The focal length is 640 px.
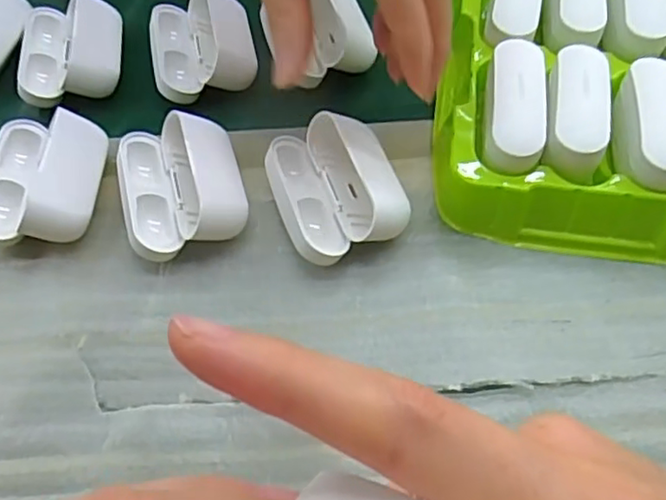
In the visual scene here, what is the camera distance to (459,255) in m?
0.280

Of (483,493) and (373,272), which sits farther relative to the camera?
(373,272)

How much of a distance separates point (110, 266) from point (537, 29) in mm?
228

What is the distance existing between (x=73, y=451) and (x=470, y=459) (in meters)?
0.187

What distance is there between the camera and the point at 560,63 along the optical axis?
281 mm

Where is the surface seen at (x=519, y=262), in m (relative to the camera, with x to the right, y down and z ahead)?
(0.082, 0.006, 0.279)

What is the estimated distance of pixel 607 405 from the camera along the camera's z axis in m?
0.246

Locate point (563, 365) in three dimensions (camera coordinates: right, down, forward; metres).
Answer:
(0.092, 0.046, 0.252)

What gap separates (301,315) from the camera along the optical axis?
0.270 m

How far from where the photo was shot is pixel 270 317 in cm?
27.0

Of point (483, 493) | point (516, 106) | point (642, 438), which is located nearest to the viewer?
point (483, 493)

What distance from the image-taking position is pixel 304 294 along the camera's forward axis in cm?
27.6

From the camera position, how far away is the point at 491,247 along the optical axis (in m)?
0.283

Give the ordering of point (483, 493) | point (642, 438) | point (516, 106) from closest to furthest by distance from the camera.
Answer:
point (483, 493) → point (642, 438) → point (516, 106)

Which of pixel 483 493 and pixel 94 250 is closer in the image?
pixel 483 493

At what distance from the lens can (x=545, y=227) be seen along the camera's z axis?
27.8cm

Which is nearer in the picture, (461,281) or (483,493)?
(483,493)

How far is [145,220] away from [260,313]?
0.218ft

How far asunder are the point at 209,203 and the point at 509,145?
12.7 centimetres

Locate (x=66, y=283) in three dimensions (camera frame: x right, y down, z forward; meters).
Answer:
(-0.119, 0.015, 0.282)

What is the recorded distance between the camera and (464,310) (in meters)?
0.264

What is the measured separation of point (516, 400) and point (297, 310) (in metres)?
0.096

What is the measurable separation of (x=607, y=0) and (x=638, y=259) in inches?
5.04
